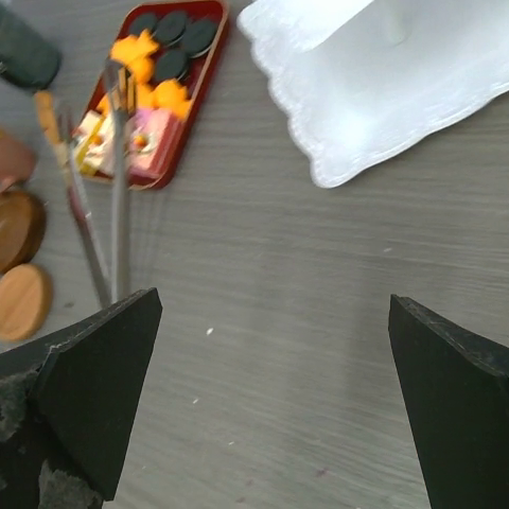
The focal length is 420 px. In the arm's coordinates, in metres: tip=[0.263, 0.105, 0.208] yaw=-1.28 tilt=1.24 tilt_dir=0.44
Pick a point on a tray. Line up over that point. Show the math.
Tray: at (198, 79)
Where the gripper would land: (378, 353)
Offset right in the image: about -0.173 m
Offset up in the image: about 0.305 m
Image right, in the arm's axes = (cos(yaw), sin(yaw)) = (cos(-1.28), sin(-1.28)) = (0.287, -0.958)
Image up, in the arm's axes = (-sin(yaw), cos(yaw)) = (0.958, 0.287)
Move = offset right * image right + offset up * image up = -0.173 * (0.287, -0.958) + 0.305 * (0.958, 0.287) = (0.243, 0.253) m
Target = tip + move = (0.263, 0.105) + (0.243, 0.253) = (0.506, 0.358) m
Length of the move = sqrt(0.243^2 + 0.253^2) = 0.351 m
Lined up before the move (within 0.02 m)? 0.351 >= 0.02, so no
